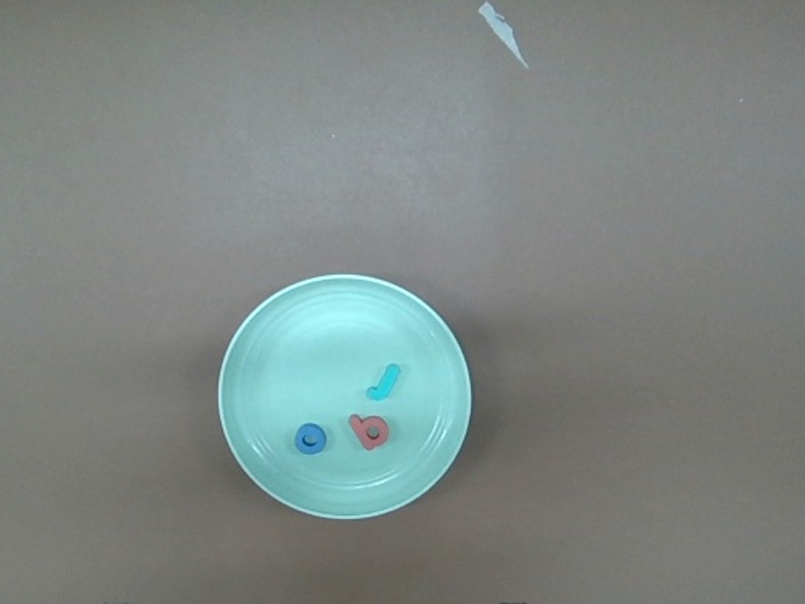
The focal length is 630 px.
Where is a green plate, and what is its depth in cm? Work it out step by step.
Location: (346, 376)
Edges: (219, 396), (469, 396)
Size in the image = 469 - 219 = 250 px
Physical size ≈ 19.7 cm
Distance = focal length × physical size / size in the image = 630 × 19.7 / 250 = 49.6 cm
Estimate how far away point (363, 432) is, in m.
0.510
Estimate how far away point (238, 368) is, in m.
0.493
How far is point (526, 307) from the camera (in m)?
0.494
